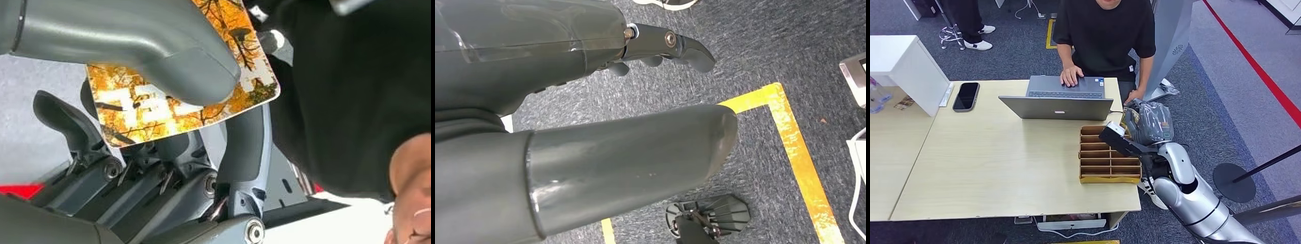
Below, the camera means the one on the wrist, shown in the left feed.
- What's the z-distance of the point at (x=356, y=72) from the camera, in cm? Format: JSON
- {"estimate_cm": 69.7}
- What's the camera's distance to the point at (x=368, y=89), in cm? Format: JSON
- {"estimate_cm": 68.1}
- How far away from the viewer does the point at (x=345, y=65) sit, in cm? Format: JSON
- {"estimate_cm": 70.9}
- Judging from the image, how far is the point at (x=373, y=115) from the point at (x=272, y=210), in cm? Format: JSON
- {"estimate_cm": 52.0}
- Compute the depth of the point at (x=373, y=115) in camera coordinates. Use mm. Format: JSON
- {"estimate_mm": 674}
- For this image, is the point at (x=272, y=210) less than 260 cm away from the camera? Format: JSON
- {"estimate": true}
